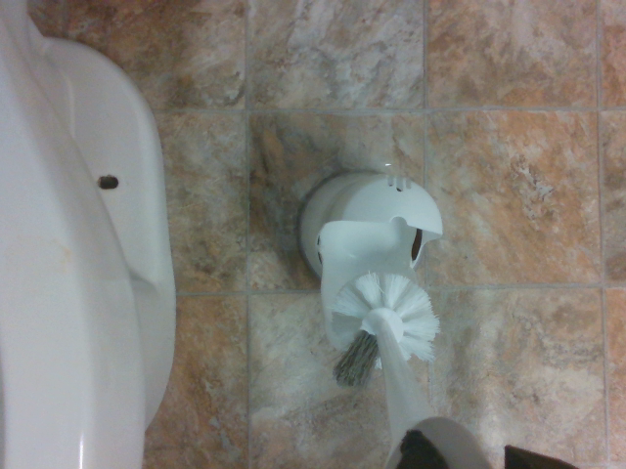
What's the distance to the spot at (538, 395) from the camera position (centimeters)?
I'd say 65cm.
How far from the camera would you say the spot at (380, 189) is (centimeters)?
It's about 48cm away.
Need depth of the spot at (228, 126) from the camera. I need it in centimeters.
It's 65cm away.
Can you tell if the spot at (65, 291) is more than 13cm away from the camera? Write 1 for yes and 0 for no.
1
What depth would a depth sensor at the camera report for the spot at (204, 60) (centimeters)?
The camera is 65cm from the spot at (204, 60).
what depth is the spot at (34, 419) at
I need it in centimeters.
I'd say 26cm.
